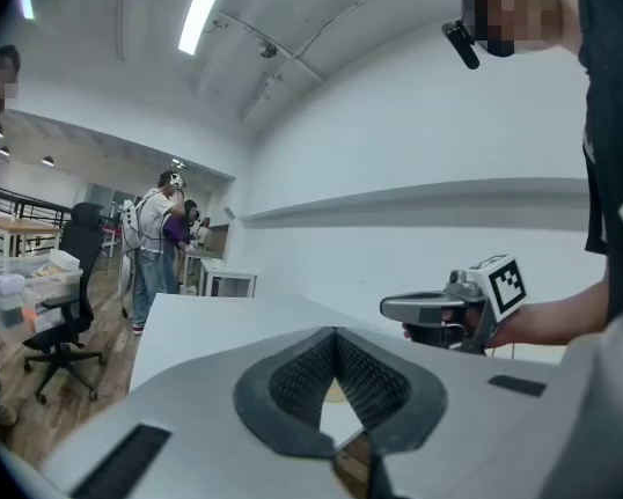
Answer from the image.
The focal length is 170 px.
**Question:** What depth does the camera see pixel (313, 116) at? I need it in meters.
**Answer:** Estimated at 1.524 meters.

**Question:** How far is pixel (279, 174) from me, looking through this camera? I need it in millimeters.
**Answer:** I'd estimate 1826 millimeters.

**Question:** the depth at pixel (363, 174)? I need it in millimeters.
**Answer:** Close to 954 millimeters.

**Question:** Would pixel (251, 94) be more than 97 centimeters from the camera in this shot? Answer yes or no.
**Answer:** Yes

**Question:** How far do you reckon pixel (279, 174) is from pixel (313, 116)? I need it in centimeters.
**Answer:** 71.7 centimeters or so.

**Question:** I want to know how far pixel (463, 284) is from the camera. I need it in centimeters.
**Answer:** Approximately 18.0 centimeters.

